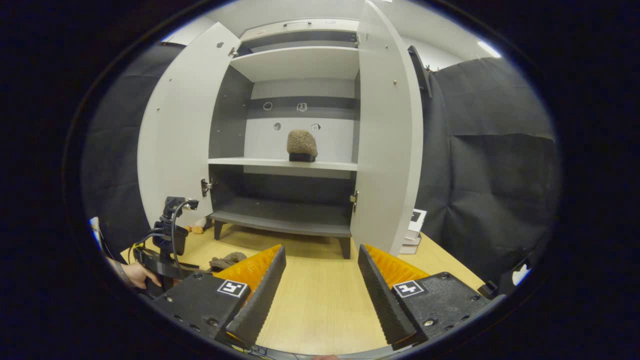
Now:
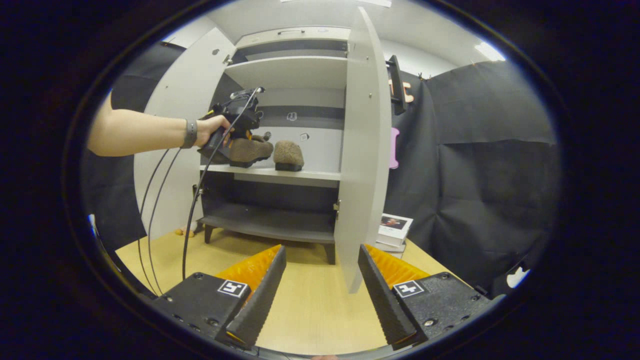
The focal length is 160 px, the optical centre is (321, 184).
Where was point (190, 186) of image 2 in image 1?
[198, 180]
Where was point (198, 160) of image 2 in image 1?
[206, 153]
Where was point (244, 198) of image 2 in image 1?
[254, 192]
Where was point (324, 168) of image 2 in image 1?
[338, 158]
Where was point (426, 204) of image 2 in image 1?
[437, 196]
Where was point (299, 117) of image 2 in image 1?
[310, 107]
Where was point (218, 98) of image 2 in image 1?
[225, 90]
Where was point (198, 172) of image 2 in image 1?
[206, 165]
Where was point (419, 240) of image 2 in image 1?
[431, 233]
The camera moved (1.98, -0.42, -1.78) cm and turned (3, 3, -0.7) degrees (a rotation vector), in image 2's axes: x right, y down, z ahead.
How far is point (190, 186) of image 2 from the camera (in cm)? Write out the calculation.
In image 1: (198, 180)
Lens distortion: too large to triangulate
Depth by eye ~ 37.8 cm
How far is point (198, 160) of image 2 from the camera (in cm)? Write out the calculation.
In image 1: (206, 153)
Lens distortion: too large to triangulate
Depth by eye ~ 41.3 cm
